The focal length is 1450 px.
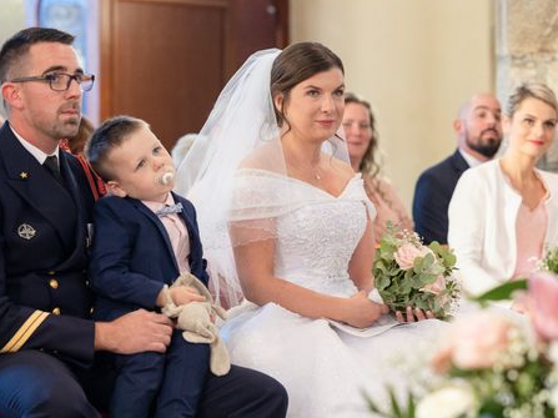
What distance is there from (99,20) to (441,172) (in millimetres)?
3882

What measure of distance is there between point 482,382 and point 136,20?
818 centimetres

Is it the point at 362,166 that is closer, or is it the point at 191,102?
the point at 362,166

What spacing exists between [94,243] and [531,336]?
6.56 feet

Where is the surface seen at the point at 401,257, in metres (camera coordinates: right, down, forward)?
(0.35, 0.14, 4.16)

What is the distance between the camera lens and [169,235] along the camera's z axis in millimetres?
3921

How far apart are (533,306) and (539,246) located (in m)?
3.50

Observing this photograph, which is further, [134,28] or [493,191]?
[134,28]

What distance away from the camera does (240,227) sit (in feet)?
14.3

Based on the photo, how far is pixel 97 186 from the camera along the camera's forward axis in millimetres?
4057

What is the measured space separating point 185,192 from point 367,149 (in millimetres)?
1915

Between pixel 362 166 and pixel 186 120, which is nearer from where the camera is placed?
pixel 362 166

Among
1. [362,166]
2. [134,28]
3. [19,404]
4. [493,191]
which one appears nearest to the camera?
[19,404]

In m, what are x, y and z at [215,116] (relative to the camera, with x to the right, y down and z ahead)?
(-0.20, -0.30, 4.65)

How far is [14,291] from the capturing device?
3774mm

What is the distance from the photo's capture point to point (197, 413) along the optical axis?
12.4 ft

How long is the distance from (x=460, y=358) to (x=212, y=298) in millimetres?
2350

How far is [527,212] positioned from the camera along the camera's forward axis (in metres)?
5.50

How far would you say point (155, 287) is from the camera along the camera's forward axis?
3.75m

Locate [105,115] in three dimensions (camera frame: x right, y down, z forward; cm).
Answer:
(-117, -63, 978)

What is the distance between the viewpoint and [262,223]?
437 centimetres

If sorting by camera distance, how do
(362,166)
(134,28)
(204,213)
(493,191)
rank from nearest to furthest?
(204,213) < (493,191) < (362,166) < (134,28)

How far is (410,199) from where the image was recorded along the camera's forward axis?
10.1m
